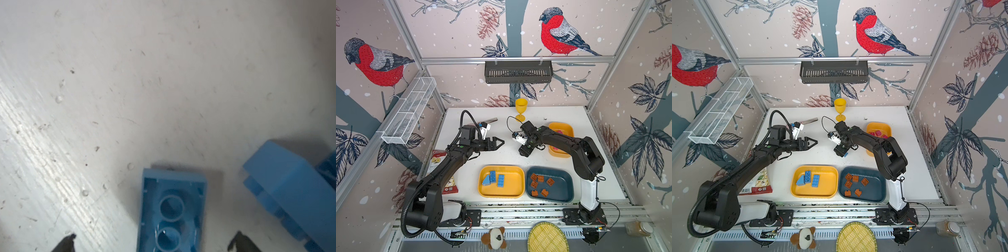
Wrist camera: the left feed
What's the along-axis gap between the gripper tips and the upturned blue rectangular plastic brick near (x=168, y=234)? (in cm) 1.7 centimetres.
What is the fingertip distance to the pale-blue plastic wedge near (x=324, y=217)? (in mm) 70 millimetres.
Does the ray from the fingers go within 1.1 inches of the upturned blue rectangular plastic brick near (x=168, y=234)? Yep.
